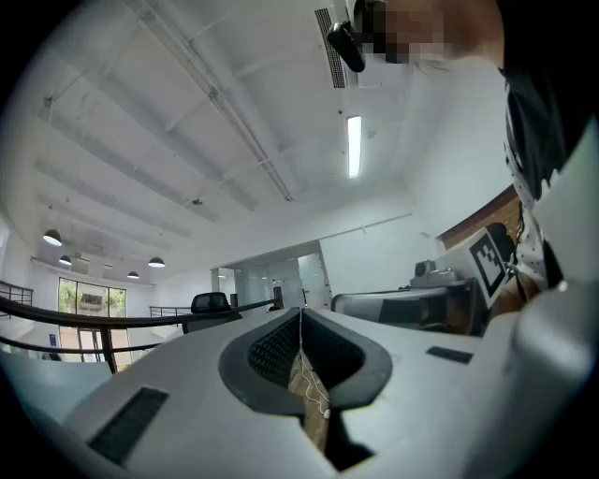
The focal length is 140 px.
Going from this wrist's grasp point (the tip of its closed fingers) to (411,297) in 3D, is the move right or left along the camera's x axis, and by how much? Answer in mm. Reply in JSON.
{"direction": "right", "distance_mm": 87}

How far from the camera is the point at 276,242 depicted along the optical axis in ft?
11.555

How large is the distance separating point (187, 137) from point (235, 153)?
0.933 m

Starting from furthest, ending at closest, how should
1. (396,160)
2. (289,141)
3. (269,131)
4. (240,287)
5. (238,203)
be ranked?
(240,287) → (238,203) → (396,160) → (289,141) → (269,131)

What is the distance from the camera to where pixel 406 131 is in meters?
1.859

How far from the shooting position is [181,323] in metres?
0.966

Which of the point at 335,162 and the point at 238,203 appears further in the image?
the point at 238,203

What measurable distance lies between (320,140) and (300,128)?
1.485 ft

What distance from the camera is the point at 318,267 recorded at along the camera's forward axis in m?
5.086

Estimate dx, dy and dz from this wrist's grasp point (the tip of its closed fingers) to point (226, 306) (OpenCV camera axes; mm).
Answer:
(-632, 552, 983)

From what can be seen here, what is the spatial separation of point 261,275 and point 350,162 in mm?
5111

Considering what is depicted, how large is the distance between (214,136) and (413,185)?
4202 mm

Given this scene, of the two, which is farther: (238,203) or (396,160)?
(238,203)

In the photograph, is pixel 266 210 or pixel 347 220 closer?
pixel 347 220

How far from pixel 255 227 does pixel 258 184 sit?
3.873 ft

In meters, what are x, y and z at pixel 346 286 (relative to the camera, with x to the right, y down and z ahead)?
(1.063, 1.042, 2.813)

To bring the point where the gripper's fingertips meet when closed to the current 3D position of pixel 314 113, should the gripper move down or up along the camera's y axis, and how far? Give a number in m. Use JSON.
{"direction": "up", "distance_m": 2.038}

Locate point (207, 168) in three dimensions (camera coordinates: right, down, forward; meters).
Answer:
(-1.859, -1.441, 2.461)

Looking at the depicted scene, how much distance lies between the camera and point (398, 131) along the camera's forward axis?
1.895 m

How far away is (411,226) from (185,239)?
282.53 inches

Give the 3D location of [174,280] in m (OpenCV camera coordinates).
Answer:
(-5.007, 1.735, 4.559)

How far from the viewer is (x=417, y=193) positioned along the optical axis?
2514mm

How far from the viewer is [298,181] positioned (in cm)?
326.0

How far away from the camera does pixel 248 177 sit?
3.012 meters

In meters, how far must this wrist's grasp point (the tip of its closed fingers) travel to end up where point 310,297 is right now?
5.294

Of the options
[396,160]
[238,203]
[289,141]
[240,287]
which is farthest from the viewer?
[240,287]

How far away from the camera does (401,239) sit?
2699 millimetres
